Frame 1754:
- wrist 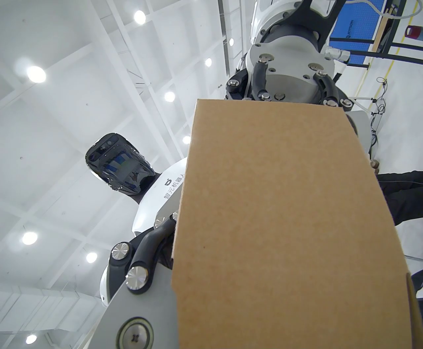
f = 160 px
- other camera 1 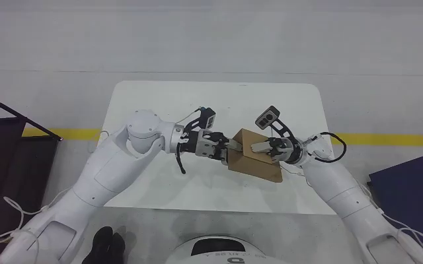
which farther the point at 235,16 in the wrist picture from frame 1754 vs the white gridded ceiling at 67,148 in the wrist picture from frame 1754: the point at 235,16 in the wrist picture from frame 1754
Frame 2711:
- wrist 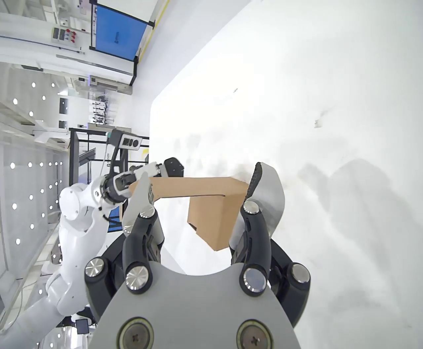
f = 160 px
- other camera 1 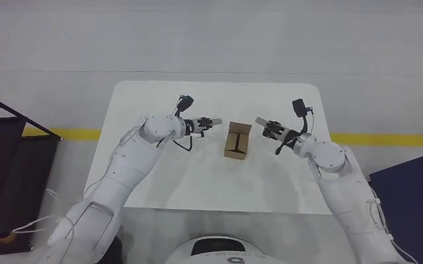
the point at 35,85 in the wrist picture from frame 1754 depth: 8 ft
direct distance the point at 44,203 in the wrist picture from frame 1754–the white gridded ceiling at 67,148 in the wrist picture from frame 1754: 4 ft
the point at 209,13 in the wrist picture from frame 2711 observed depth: 5 ft
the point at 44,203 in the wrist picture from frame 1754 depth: 11 ft
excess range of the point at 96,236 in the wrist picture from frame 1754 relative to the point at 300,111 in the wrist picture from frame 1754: 13 ft
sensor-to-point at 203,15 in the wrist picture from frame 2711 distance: 5 ft
